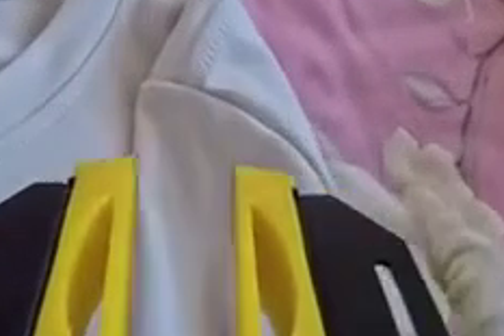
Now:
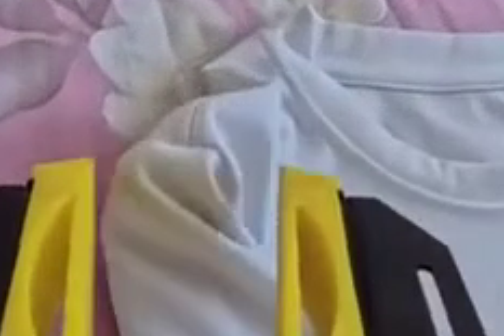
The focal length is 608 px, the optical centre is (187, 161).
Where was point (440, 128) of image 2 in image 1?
out of view
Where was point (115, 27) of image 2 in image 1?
out of view
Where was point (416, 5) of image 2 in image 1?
out of view
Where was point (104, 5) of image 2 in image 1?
out of view
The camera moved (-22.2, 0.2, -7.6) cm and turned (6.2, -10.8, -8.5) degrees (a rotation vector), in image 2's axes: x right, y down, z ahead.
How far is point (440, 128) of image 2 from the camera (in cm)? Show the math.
Same point in image 1: out of view, so can't triangulate
Depth by eye ≈ 28.0 cm
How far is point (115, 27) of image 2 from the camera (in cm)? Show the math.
Same point in image 1: out of view, so can't triangulate
Depth by eye ≈ 24.5 cm
